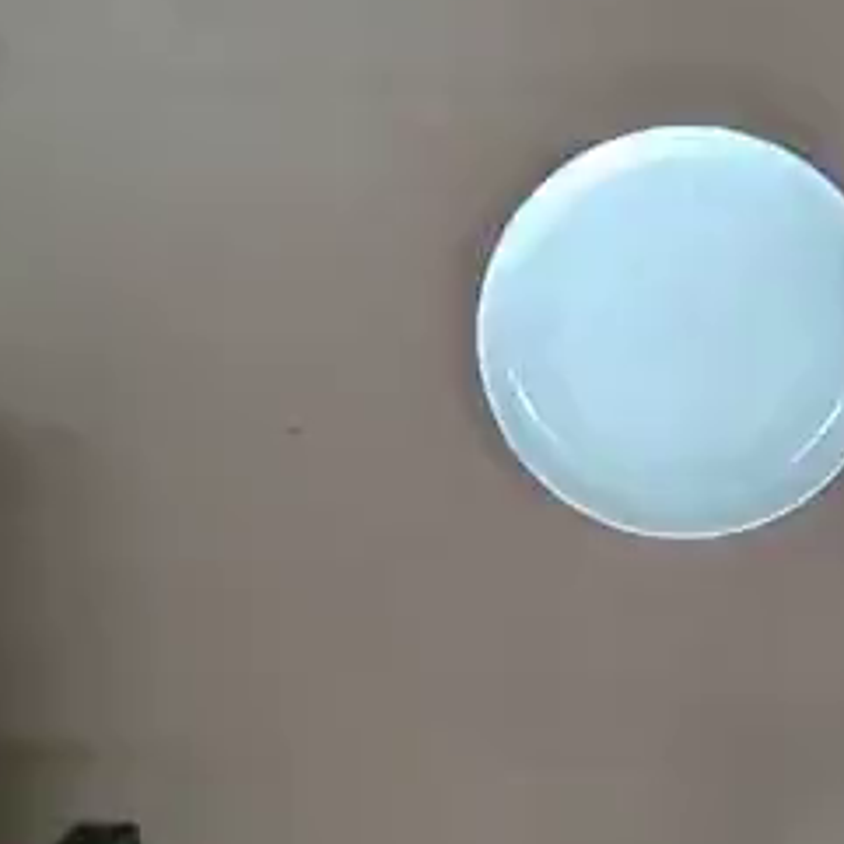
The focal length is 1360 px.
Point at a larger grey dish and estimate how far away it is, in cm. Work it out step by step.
Position in the image: (691, 327)
Edges: (684, 127), (684, 537)
Size in the image = 537 - 127 = 410 px
Real size ≈ 18.4 cm
Distance from the camera = focal length × real size / size in the image = 1360 × 18.4 / 410 = 61.0 cm
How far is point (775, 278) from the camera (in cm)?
60.5
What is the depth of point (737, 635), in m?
0.651
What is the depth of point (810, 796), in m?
0.669
